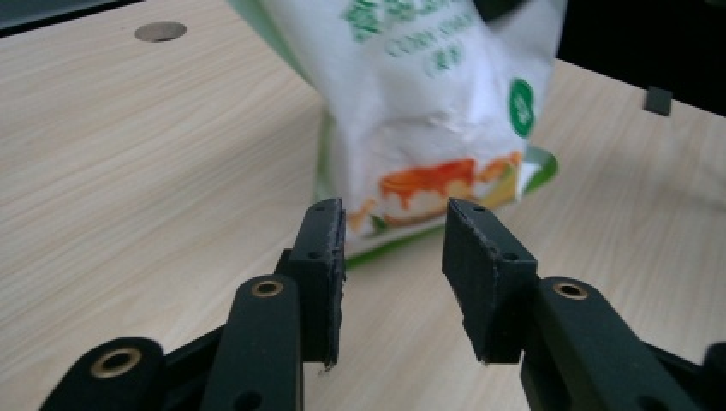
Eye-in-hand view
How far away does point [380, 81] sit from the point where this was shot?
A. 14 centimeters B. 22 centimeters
A
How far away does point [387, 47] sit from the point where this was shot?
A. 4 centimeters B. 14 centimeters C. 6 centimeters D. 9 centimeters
B
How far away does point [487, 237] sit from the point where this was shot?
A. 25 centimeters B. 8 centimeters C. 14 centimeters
B
